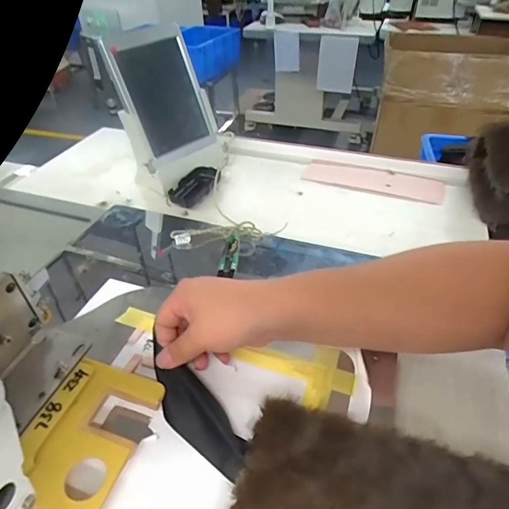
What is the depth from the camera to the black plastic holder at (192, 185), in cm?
69.0
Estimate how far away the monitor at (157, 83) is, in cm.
66.6
